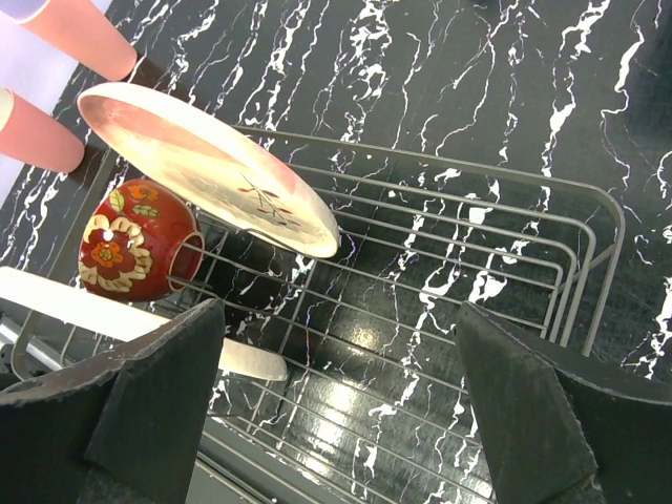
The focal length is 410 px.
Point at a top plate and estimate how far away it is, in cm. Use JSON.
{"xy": [185, 149], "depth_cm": 28.4}
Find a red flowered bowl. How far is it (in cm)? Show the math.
Pixel: (139, 231)
Opposite edges: (89, 220), (194, 273)
Span in pixels = √((194 - 89)² + (273 - 220)²) = 118 px
Real span ≈ 9.5 cm
Distance = focal length · real span / span in pixels = 410 · 9.5 / 118 = 33.0 cm
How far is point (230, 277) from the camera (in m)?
0.42
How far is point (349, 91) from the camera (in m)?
0.43
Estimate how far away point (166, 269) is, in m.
0.34
